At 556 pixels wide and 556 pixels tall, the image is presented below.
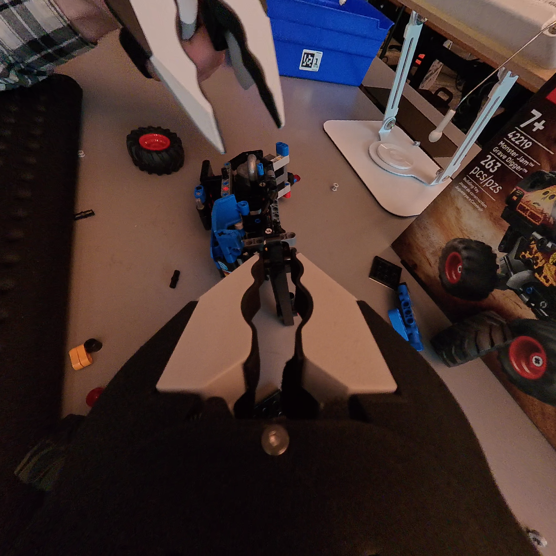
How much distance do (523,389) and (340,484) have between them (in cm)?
25.4

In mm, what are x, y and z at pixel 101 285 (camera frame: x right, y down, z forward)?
(-142, 6, 188)

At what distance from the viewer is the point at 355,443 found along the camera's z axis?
1.93 inches

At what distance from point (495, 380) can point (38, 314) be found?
0.37 metres

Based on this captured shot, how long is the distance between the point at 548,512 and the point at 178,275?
331 mm

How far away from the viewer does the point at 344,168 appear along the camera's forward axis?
1.119ft

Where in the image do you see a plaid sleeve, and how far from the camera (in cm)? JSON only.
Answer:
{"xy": [33, 39], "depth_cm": 21.8}

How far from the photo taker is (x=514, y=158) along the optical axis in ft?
0.54

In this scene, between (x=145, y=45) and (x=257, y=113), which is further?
(x=257, y=113)

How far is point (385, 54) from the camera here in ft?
7.17

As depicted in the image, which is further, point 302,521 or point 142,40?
point 142,40

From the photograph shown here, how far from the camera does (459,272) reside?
8.46 inches

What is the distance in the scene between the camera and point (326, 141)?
370mm

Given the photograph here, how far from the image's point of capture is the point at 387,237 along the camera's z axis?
0.28m

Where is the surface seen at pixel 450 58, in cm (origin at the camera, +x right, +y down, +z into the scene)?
(119.9, -152.5, 162.2)

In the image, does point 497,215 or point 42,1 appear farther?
point 42,1

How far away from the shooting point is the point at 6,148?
212 mm

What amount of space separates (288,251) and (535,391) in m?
0.24
